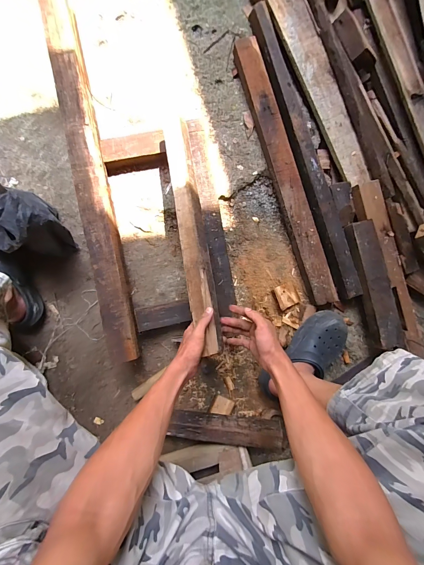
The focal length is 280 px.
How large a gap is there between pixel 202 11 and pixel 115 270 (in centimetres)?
77.3

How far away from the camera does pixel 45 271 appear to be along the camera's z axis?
0.707 metres

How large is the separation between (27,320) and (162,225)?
1.328 ft

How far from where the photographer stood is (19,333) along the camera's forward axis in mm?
800

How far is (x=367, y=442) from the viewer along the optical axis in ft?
1.258

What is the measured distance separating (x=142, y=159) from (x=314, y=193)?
455mm

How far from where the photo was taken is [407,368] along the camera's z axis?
46.8 cm

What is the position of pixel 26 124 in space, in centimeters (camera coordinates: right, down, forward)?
(-48.8, -41.6, 72.8)

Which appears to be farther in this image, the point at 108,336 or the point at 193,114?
the point at 193,114

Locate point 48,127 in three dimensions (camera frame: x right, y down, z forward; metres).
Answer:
(-0.433, -0.411, 0.732)

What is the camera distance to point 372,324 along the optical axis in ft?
2.313

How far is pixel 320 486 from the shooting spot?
0.339 meters

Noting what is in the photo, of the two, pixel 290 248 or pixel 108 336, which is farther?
pixel 290 248

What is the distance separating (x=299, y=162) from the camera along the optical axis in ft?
2.410

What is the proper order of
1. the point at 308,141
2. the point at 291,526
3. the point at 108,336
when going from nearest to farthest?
the point at 291,526, the point at 108,336, the point at 308,141

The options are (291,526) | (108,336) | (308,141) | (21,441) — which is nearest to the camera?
(21,441)

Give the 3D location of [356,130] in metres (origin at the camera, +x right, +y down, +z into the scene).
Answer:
(0.392, -0.412, 0.748)

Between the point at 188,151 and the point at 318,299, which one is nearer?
the point at 188,151

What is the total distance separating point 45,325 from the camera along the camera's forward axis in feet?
2.357

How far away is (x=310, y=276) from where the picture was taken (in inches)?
28.63

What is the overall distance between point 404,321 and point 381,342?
11.4cm

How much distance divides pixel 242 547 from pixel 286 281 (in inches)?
21.67

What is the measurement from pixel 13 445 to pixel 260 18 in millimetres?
1025
